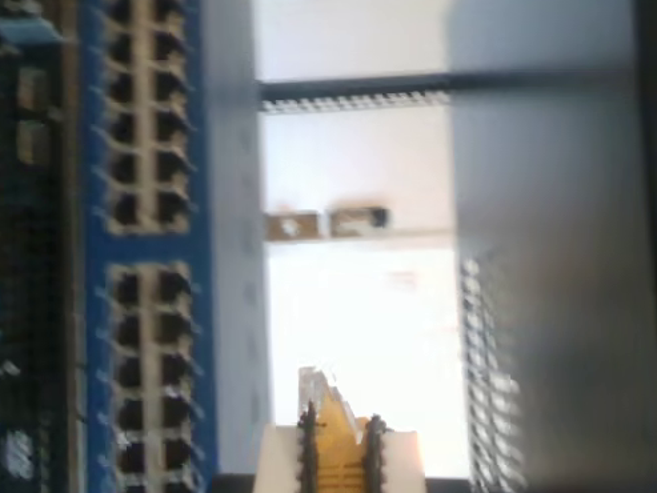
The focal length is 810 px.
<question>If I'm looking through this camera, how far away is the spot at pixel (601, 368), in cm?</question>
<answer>I'd estimate 36.6 cm.</answer>
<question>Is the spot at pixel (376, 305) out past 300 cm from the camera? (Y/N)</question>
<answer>N</answer>
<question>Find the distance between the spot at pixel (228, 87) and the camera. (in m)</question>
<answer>It's about 0.352 m away.</answer>
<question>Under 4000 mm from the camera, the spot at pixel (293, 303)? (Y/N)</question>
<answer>Y</answer>
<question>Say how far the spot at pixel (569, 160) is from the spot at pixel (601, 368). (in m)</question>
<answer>They're about 0.104 m apart.</answer>
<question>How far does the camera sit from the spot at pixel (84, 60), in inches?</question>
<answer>Close to 11.1 in.</answer>
